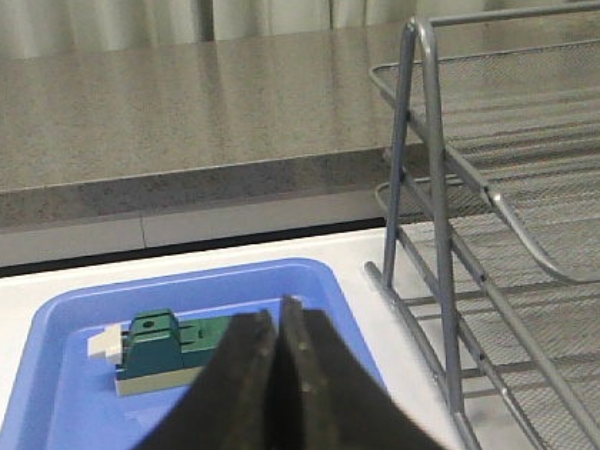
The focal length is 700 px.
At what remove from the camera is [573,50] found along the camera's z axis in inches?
26.07

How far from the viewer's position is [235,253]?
2.425 ft

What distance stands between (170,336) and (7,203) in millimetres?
268

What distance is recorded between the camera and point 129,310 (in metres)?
0.631

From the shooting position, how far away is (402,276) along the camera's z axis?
662 millimetres

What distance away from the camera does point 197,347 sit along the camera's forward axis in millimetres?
540

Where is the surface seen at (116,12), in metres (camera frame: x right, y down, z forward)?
(-0.306, -0.355, 1.150)

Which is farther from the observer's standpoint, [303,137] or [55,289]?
[303,137]

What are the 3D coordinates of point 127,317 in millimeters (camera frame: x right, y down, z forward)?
(-155, 84, 631)

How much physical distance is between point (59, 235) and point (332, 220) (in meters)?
0.288

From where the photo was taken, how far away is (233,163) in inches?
28.02

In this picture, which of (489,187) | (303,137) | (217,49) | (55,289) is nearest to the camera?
(489,187)

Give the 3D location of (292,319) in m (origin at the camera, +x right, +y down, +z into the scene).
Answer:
(-0.001, 0.015, 0.111)

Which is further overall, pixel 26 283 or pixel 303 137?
pixel 303 137

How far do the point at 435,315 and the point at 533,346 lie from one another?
0.770 feet

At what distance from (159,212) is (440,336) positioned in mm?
314

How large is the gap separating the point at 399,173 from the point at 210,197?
9.51 inches

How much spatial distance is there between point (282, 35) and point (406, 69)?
774 mm

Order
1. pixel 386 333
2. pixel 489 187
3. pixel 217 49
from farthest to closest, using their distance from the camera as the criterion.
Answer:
pixel 217 49, pixel 386 333, pixel 489 187

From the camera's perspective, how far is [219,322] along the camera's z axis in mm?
571

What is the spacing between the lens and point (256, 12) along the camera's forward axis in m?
1.229

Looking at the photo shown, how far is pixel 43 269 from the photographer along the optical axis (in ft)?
2.407

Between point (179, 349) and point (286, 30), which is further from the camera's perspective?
point (286, 30)
